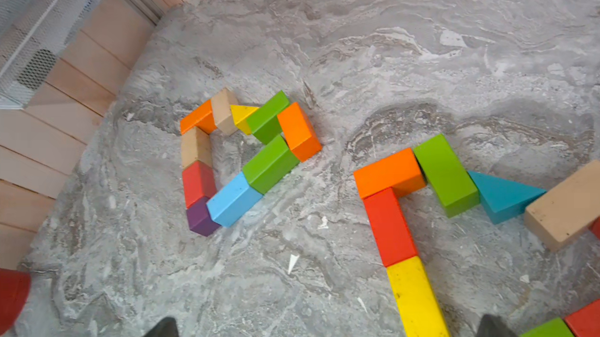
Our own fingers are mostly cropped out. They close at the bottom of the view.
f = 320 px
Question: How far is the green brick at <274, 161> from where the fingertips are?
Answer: About 11.0 inches.

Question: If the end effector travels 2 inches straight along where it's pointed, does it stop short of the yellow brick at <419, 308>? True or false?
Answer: True.

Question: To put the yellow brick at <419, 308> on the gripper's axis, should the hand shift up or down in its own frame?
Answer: Down.

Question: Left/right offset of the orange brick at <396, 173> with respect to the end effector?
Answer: 2.3 inches right.

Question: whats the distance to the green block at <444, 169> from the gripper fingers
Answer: About 8.2 inches.

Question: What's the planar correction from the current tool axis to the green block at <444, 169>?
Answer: 3.8 inches right / 1.8 inches down.

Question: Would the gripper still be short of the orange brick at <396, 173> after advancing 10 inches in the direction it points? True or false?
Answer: False.

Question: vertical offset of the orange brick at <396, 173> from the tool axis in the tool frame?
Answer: 2.2 inches down.

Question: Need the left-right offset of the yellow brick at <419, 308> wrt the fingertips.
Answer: 2.6 inches right.

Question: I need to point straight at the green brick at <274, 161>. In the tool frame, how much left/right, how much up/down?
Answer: 2.6 inches left / 3.2 inches down.

